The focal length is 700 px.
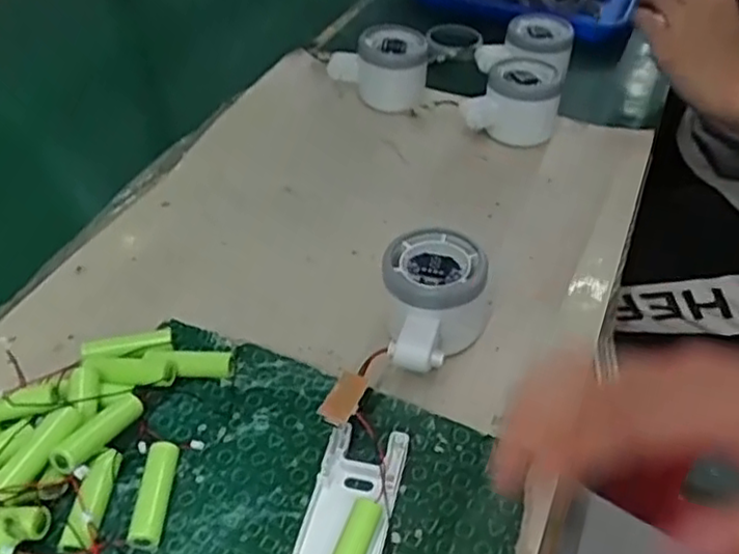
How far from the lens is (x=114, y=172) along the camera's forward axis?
3.625 ft

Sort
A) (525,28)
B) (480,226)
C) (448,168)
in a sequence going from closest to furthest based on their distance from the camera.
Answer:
(480,226) → (448,168) → (525,28)

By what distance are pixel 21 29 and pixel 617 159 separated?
31.84 inches

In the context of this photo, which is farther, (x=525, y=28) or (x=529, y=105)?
(x=525, y=28)

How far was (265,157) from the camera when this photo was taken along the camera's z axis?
0.531 metres

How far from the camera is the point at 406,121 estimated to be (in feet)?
1.904

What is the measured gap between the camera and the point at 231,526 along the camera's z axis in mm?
333

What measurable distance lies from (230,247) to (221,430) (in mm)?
145

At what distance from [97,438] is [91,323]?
0.339 feet

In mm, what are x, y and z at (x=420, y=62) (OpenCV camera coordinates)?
(43, -178, 582)

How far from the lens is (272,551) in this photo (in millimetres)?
323

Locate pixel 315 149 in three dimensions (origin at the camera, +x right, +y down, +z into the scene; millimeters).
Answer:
(-42, -98, 546)

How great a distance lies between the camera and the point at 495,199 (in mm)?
509

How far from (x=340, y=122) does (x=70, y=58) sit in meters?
0.597

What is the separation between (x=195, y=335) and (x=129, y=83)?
749 millimetres

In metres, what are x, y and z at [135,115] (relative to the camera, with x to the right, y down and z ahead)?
(-0.349, -0.242, 1.072)

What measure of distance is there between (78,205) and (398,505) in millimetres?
922

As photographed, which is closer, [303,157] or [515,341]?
[515,341]

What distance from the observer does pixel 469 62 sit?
64.0 cm

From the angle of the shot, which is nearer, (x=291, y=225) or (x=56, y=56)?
(x=291, y=225)

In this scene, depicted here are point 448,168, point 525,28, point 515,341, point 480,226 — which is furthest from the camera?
point 525,28

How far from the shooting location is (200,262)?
0.467 metres

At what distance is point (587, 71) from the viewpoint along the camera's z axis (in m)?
0.676
